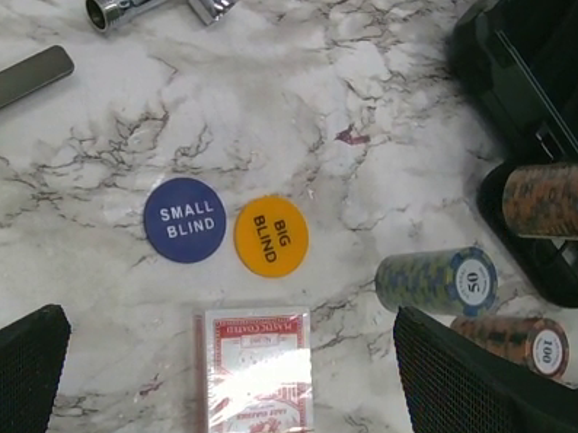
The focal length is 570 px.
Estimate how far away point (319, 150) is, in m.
0.37
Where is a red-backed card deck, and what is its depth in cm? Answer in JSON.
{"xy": [255, 352], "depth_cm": 31.4}
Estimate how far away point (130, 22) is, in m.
0.32
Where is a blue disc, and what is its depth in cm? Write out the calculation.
Pixel: (184, 213)
Opposite edges: (185, 178), (185, 263)
Apparent size = 263 - 178 = 85 px
Real size ≈ 4.8 cm
Distance from the camera = focal length * real size / apparent size = 570 * 4.8 / 85 = 32.2 cm
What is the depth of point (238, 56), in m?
0.35
